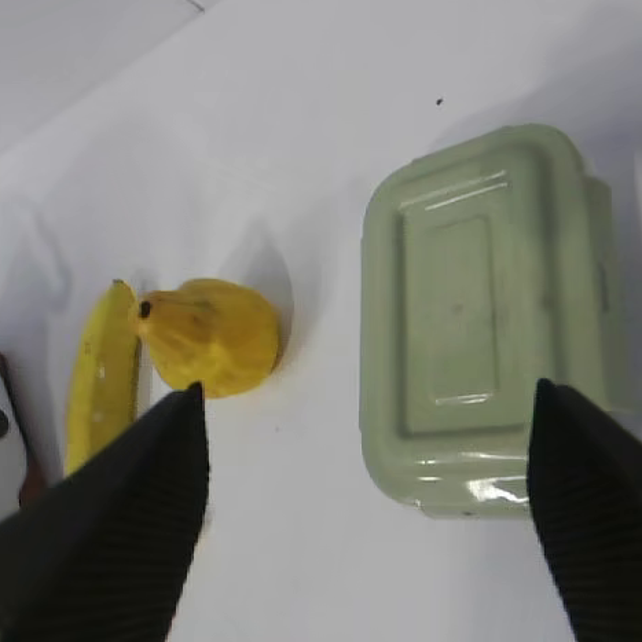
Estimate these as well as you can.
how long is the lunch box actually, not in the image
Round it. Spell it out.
fifteen centimetres
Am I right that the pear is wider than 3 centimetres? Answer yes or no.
yes
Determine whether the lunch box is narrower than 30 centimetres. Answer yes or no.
yes
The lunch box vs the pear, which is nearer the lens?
the lunch box
